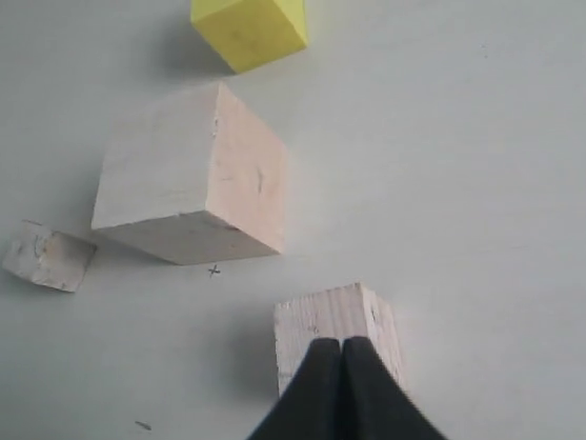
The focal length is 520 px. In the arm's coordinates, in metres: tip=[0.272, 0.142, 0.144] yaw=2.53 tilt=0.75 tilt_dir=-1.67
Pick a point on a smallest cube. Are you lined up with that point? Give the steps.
Smallest cube: at (49, 258)
Going straight down, the gripper lands at: (465, 382)
Error right in the image ≈ -0.286 m
Error up in the image ≈ 0.082 m
Image right, in the arm's axes = (cos(yaw), sin(yaw)) = (cos(2.53), sin(2.53)) = (-0.819, 0.574)
Image up, in the arm's axes = (-sin(yaw), cos(yaw)) = (-0.574, -0.819)
Move = error right × image right + error up × image up = -0.286 × (-0.819, 0.574) + 0.082 × (-0.574, -0.819) = (0.187, -0.231) m
New position = tip + move = (0.272, 0.142) + (0.187, -0.231) = (0.459, -0.089) m
Length of the move = √(0.187² + (-0.231)²) = 0.297 m
Lined up (within 0.02 m)? 0.297 ≥ 0.02, so no
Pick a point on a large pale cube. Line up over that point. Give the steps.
Large pale cube: at (193, 184)
Going straight down, the gripper lands at: (465, 382)
Error right in the image ≈ -0.124 m
Error up in the image ≈ 0.098 m
Image right, in the arm's axes = (cos(yaw), sin(yaw)) = (cos(2.53), sin(2.53)) = (-0.819, 0.574)
Image up, in the arm's axes = (-sin(yaw), cos(yaw)) = (-0.574, -0.819)
Move = error right × image right + error up × image up = -0.124 × (-0.819, 0.574) + 0.098 × (-0.574, -0.819) = (0.045, -0.151) m
New position = tip + move = (0.272, 0.142) + (0.045, -0.151) = (0.317, -0.009) m
Length of the move = √(0.045² + (-0.151)²) = 0.158 m
Lined up to begin with (within 0.02 m)? 0.158 ≥ 0.02, so no
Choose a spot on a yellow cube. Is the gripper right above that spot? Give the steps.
Yellow cube: at (250, 32)
Going straight down, the gripper lands at: (465, 382)
Error right in the image ≈ -0.135 m
Error up in the image ≈ 0.235 m
Image right, in the arm's axes = (cos(yaw), sin(yaw)) = (cos(2.53), sin(2.53)) = (-0.819, 0.574)
Image up, in the arm's axes = (-sin(yaw), cos(yaw)) = (-0.574, -0.819)
Move = error right × image right + error up × image up = -0.135 × (-0.819, 0.574) + 0.235 × (-0.574, -0.819) = (-0.024, -0.270) m
New position = tip + move = (0.272, 0.142) + (-0.024, -0.270) = (0.248, -0.128) m
Length of the move = √((-0.024)² + (-0.270)²) = 0.271 m
Lined up (within 0.02 m)? 0.271 ≥ 0.02, so no
